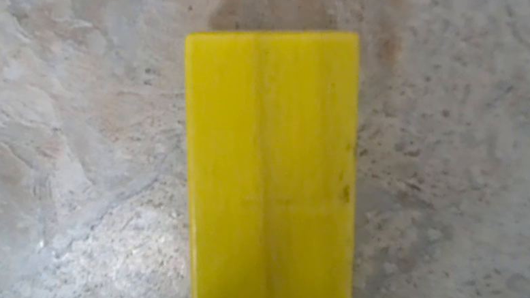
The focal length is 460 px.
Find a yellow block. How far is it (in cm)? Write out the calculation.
Pixel: (243, 206)
Edges: (191, 253), (352, 253)
Apparent span = 352 - 191 = 161 px
True span ≈ 2.9 cm
Distance = focal length × true span / apparent span = 460 × 2.9 / 161 = 8.3 cm
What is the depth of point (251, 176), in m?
0.080
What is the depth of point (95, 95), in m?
0.101
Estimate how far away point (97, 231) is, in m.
0.105
